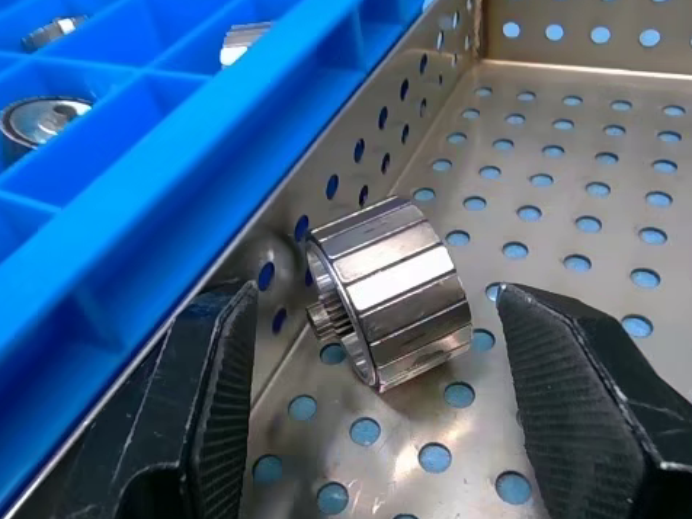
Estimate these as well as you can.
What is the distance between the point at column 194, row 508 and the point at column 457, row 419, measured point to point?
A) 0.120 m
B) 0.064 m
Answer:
B)
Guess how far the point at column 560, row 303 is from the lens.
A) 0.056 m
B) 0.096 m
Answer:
B)
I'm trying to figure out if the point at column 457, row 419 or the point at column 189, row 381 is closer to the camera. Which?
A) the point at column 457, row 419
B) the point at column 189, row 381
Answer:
B)
